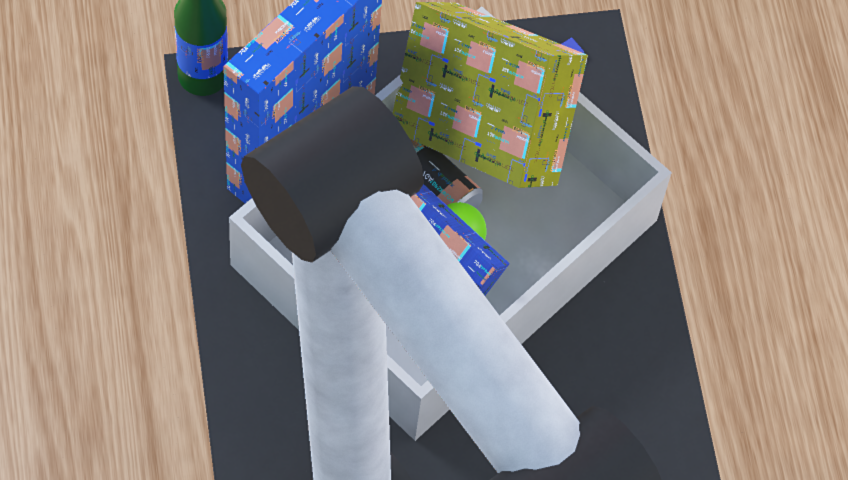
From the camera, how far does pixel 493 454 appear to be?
2054 millimetres

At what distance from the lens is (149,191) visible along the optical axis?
387.2cm

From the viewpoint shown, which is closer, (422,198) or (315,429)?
(315,429)

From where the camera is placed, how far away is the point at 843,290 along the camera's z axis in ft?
12.68

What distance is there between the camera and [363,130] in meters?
2.03

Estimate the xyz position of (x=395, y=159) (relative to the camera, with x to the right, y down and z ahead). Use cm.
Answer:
(-2.3, -6.6, 203.7)

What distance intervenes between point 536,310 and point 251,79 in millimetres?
419

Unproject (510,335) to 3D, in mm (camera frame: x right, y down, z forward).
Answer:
(71, 79, 2062)

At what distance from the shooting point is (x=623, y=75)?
3007 millimetres

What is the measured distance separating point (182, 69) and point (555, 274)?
1.706 feet

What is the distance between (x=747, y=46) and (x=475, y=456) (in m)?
1.47

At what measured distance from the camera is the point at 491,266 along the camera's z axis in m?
2.71

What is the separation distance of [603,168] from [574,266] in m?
0.18

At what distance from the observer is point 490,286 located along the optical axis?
2.75 metres

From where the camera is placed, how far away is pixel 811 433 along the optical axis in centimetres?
375.3

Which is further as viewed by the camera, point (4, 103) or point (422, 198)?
point (4, 103)

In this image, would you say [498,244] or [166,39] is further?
[166,39]
